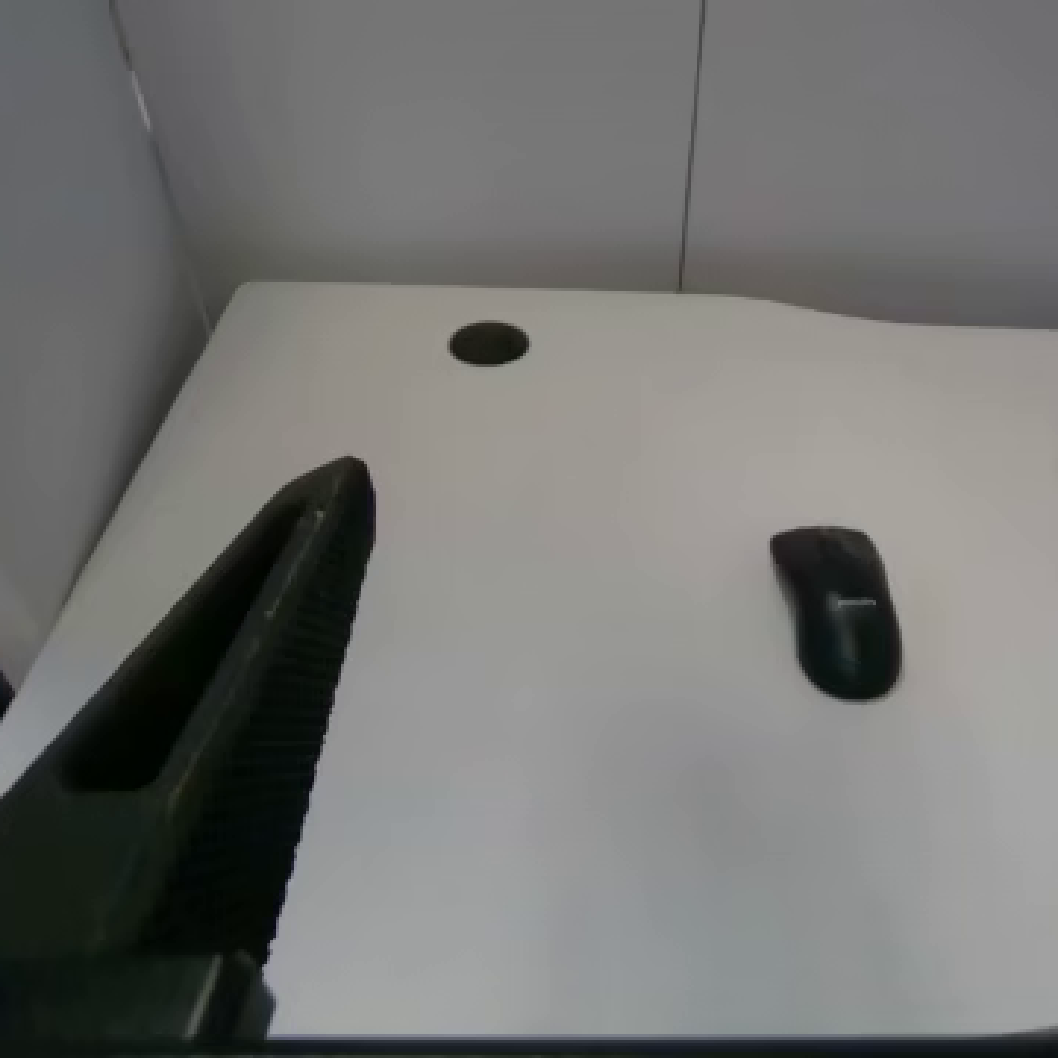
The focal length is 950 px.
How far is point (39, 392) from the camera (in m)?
0.494
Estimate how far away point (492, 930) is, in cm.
39.0
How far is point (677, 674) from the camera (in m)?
0.492
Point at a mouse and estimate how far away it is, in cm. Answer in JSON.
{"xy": [827, 556], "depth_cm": 51.6}
